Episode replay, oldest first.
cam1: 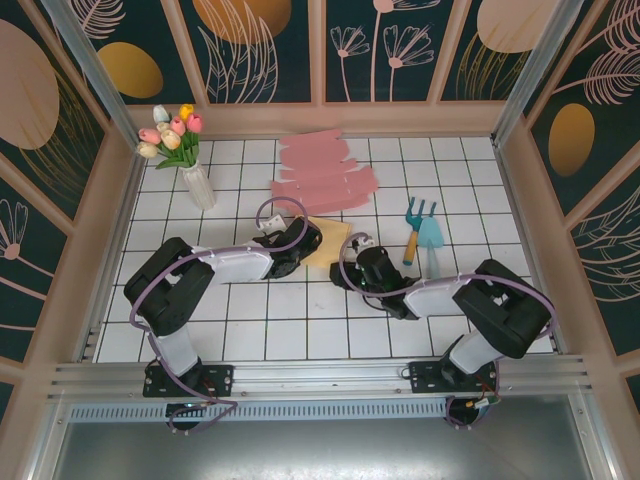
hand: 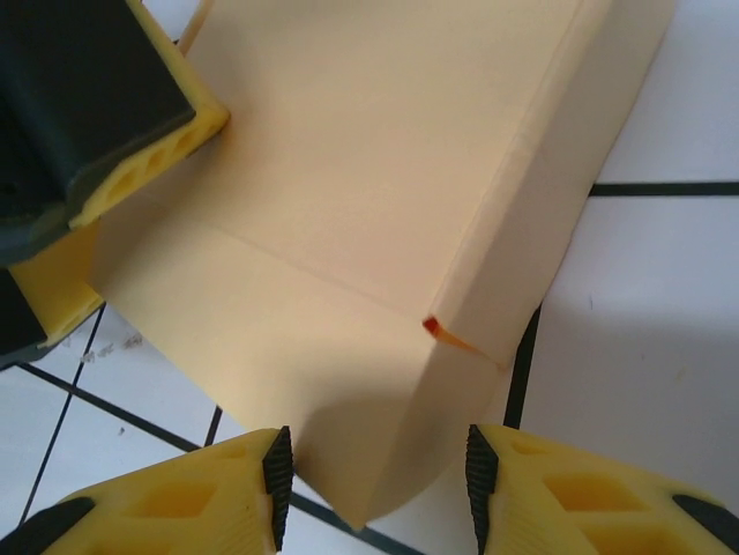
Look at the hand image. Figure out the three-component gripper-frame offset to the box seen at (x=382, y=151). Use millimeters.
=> 1 mm right, 52 mm up, 40 mm forward
